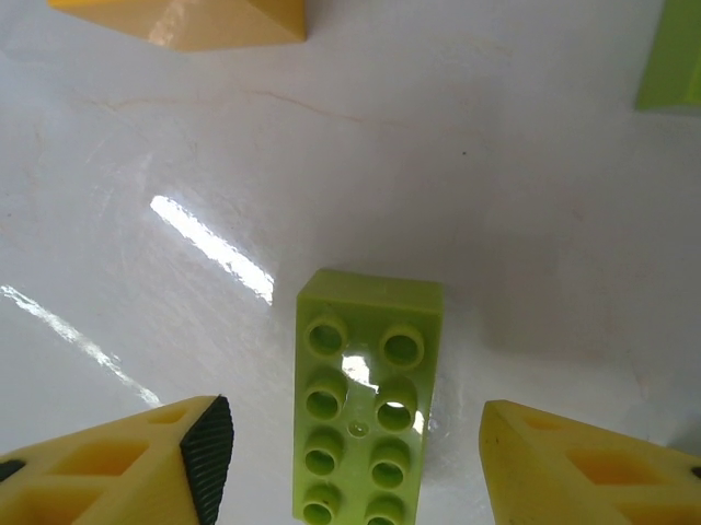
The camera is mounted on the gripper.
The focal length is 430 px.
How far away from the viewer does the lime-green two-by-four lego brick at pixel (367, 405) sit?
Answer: Roughly 0.098 metres.
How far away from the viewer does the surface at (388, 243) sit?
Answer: Roughly 0.106 metres.
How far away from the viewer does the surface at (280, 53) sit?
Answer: Roughly 0.098 metres.
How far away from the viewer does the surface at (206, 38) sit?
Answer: Roughly 0.091 metres.
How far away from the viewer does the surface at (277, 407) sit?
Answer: Roughly 0.126 metres.
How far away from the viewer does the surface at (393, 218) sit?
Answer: Roughly 0.104 metres.
